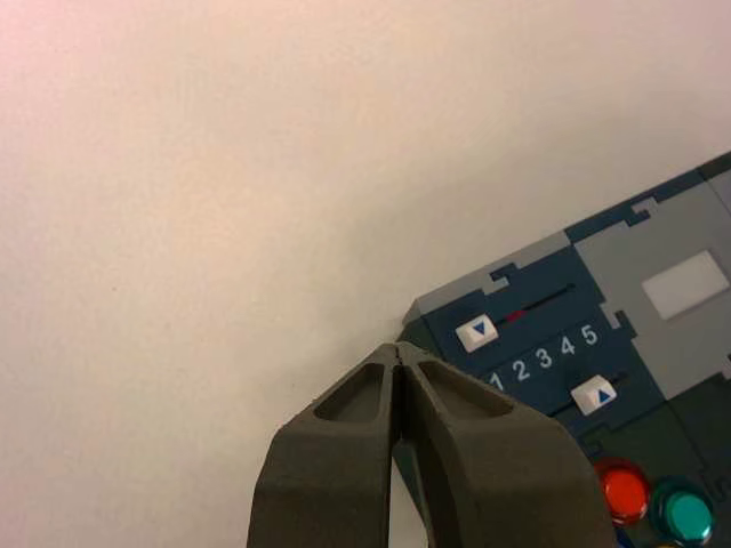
I'd like the distance from the camera to the surface at (6, 283). (in centimeters) Answer in a sentence.
Looking through the camera, the surface at (6, 283) is about 36.1 centimeters away.
Taking depth into account, what's the distance between the surface at (82, 528) and the surface at (105, 79)? (in centimeters) Answer in a sentence.
The surface at (82, 528) and the surface at (105, 79) are 34.3 centimeters apart.
Check which of the surface at (82, 528) and the surface at (105, 79) is farther from the camera. Answer in a sentence.
Between the surface at (82, 528) and the surface at (105, 79), the one lying at greater depth is the surface at (105, 79).
